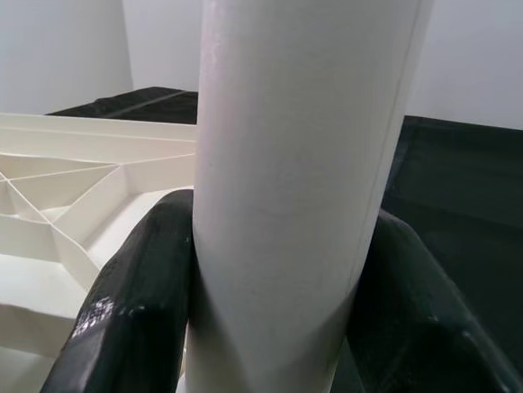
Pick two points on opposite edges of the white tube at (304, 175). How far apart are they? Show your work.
True size ≈ 3.3 cm
Edges: (197, 170), (385, 180)
Size in pixels = sqrt((385 - 197)^2 + (180 - 170)^2) = 188 px
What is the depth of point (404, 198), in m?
0.401
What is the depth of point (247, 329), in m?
0.065
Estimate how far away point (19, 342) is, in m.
0.212
